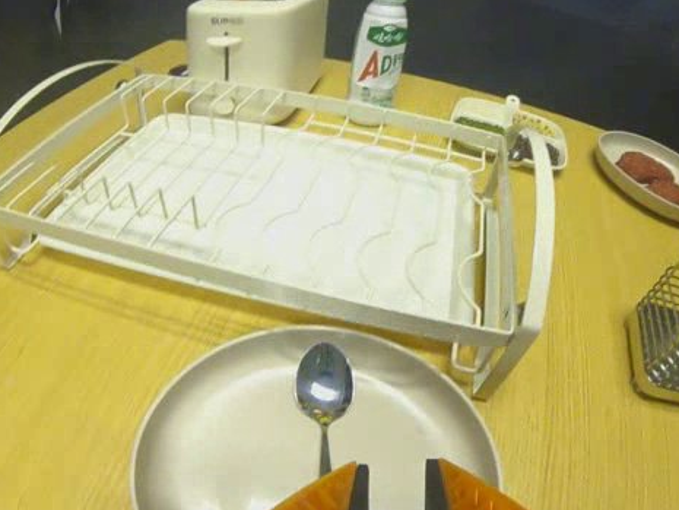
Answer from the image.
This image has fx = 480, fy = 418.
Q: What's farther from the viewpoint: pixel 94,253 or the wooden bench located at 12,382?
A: Pixel 94,253
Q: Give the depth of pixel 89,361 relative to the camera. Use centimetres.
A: 30 centimetres
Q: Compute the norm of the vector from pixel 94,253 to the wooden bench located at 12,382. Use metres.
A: 0.15 metres
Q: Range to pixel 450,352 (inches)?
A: 13 inches
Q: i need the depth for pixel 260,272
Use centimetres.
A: 36 centimetres
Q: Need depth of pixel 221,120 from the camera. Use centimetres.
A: 51 centimetres
